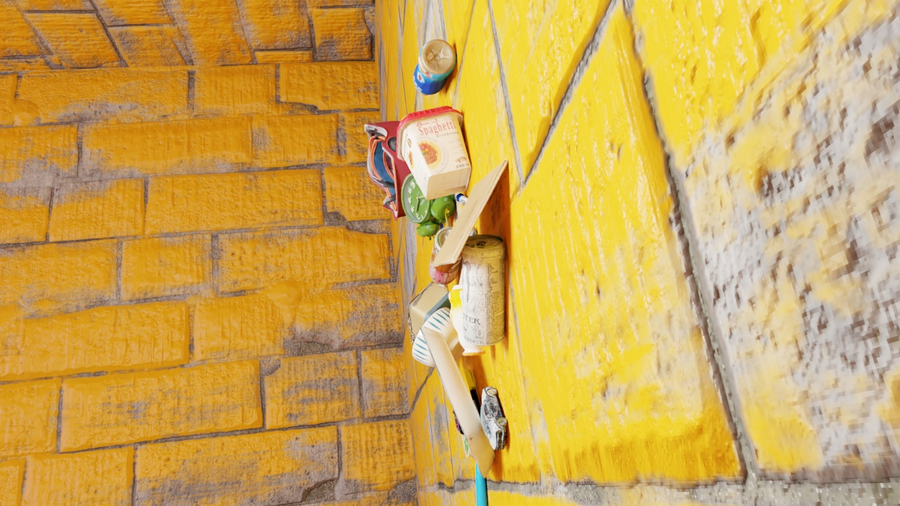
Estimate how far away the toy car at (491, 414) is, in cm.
96.7
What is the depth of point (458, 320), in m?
0.952
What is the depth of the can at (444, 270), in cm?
121.4
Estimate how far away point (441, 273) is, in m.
1.420
